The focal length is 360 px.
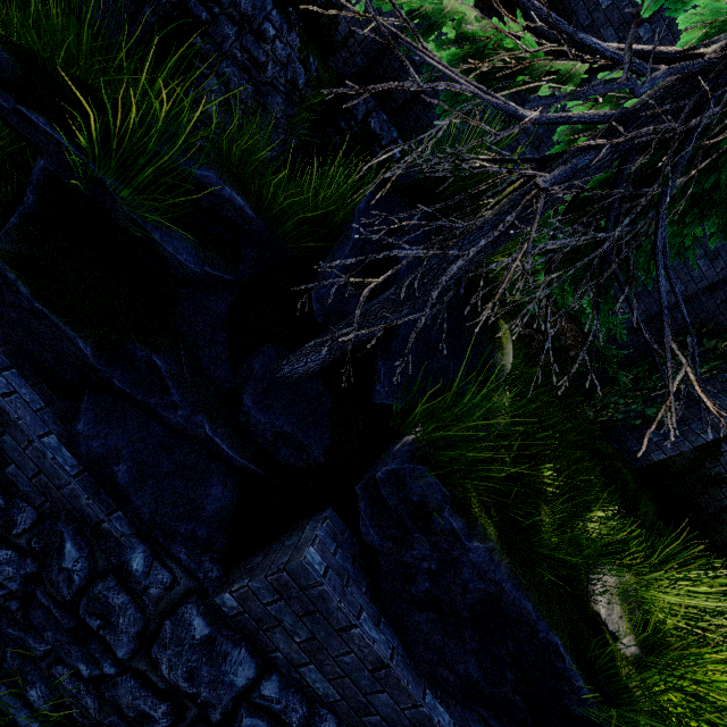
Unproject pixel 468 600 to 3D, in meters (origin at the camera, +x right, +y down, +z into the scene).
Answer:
(0.73, 1.65, 2.54)

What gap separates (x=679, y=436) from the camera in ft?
20.0

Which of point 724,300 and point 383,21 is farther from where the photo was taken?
point 724,300

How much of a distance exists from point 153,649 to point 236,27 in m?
7.29

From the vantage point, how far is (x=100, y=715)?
2.75 m

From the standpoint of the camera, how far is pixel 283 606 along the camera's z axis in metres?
2.48

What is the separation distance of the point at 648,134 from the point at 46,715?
5.90 metres

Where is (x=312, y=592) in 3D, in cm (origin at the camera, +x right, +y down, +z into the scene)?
(-33, 149, 237)

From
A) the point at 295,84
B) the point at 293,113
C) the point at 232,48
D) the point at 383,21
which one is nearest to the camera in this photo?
the point at 383,21

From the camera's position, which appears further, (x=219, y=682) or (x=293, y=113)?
(x=293, y=113)

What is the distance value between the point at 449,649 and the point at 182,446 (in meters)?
2.49

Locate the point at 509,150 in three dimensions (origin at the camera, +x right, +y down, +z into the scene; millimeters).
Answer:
(3020, -4406, 7520)

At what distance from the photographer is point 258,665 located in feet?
8.73

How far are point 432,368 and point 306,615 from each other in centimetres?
202

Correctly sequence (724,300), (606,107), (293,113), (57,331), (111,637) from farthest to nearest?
(724,300)
(293,113)
(606,107)
(111,637)
(57,331)

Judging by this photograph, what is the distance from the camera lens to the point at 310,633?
2494 mm

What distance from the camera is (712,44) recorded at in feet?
5.90

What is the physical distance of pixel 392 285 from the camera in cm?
290

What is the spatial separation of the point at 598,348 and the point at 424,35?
15.4ft

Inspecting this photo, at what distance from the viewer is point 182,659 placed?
99.7 inches

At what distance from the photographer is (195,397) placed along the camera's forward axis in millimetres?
2855

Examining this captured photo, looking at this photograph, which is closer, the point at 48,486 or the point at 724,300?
the point at 48,486

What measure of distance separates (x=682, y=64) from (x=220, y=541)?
412cm
